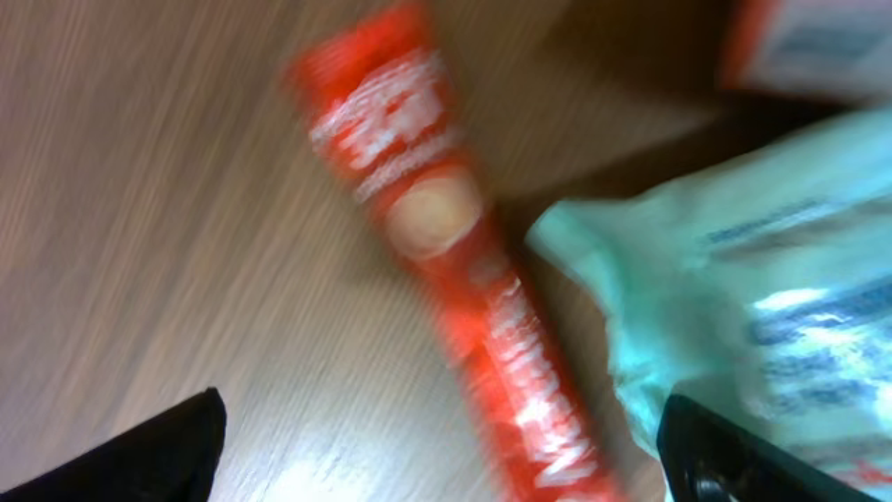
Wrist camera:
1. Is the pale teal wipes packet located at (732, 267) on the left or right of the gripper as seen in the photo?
Right for the pale teal wipes packet located at (732, 267).
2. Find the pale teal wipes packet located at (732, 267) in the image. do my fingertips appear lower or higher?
The fingertips are lower in the image.
